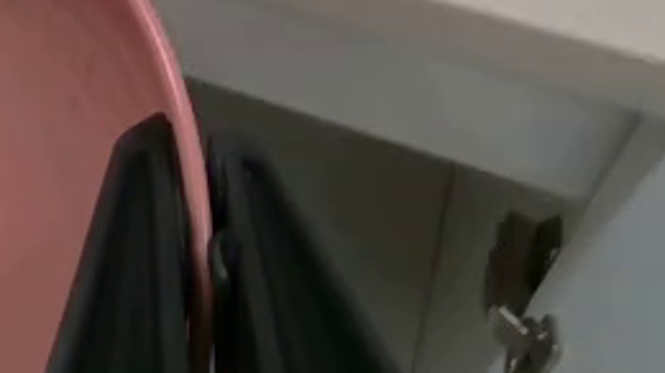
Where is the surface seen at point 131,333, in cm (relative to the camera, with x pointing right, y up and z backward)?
(-2.0, -1.5, -8.1)

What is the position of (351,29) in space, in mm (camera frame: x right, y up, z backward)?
(5, 51, -279)

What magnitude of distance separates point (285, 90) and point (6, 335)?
19.5 cm

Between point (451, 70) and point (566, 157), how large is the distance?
51 mm

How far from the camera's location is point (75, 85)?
0.134 meters

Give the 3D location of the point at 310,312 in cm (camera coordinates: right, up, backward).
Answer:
(-0.3, -1.3, -9.0)

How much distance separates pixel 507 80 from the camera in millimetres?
294

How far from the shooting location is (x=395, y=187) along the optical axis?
77.8cm

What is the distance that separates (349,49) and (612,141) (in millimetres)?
90

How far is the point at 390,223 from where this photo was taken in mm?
751

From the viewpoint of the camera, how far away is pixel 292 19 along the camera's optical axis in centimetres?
29.3

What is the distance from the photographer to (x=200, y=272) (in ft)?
0.322

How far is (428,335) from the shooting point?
2.189 ft

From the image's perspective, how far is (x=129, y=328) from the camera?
8.1cm

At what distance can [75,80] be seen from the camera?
0.134 meters
